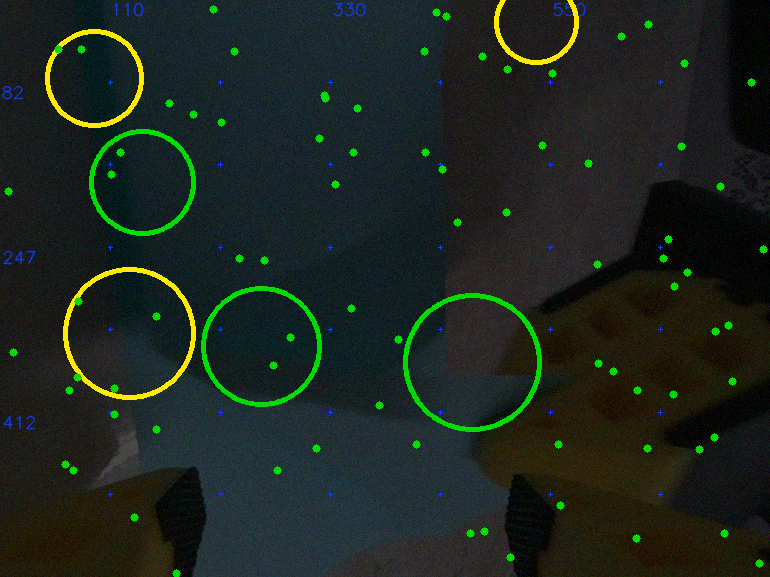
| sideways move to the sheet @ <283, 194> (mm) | left 17 |
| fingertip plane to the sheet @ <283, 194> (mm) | 50 |
